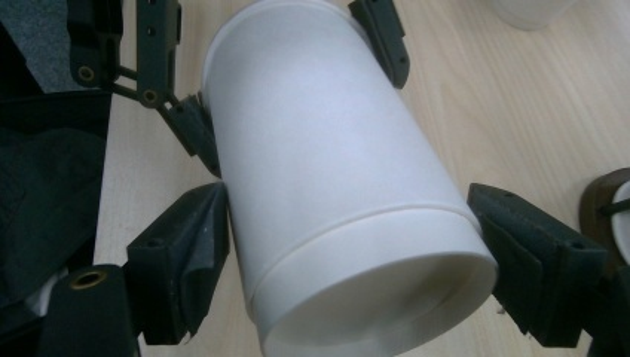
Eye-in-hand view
the faint ridge near (357, 219) or the surface at (275, 127) in front	the faint ridge near (357, 219)
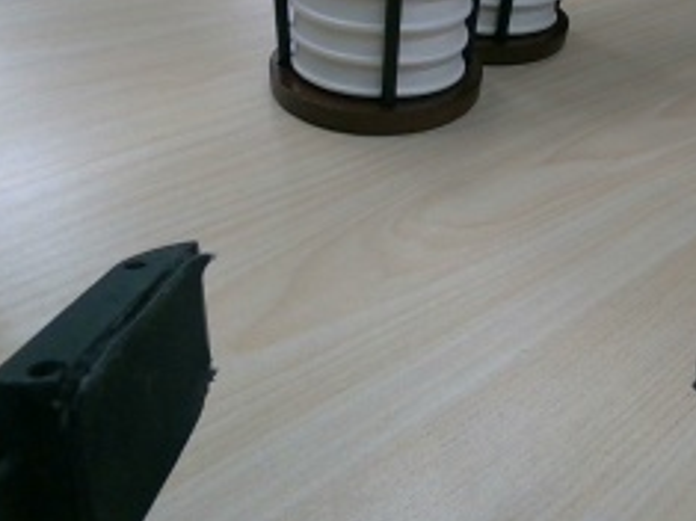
the surface at (297, 451) or the surface at (188, 282) in front	the surface at (188, 282)
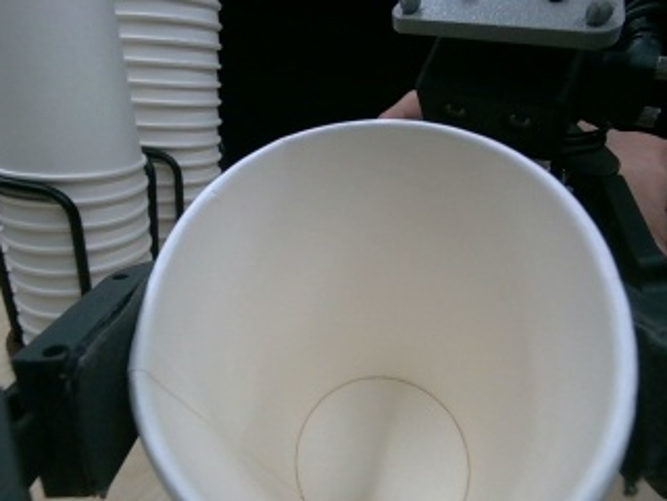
the surface at (215, 61) or the cup near (376, 314) in front	the cup near (376, 314)
